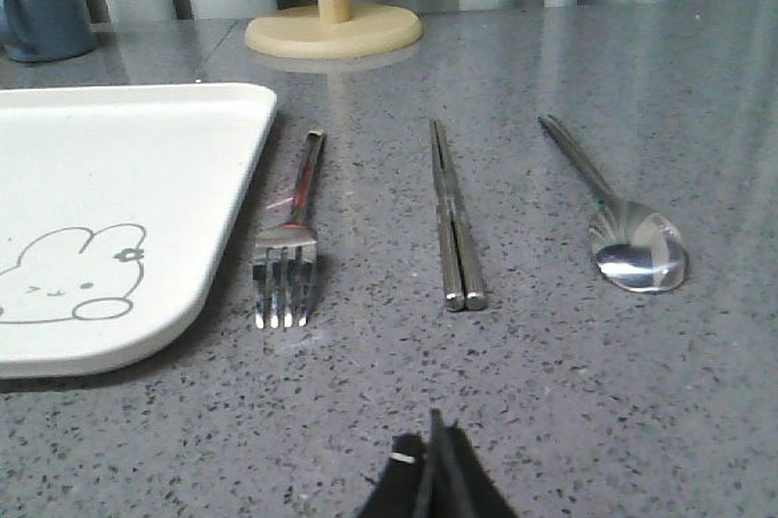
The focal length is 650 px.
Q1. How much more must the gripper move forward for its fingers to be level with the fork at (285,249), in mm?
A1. roughly 142 millimetres

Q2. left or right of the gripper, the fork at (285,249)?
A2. left

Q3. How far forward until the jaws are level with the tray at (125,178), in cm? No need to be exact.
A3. roughly 23 centimetres

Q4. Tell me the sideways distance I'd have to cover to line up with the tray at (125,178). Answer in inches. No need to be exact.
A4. 6 inches left

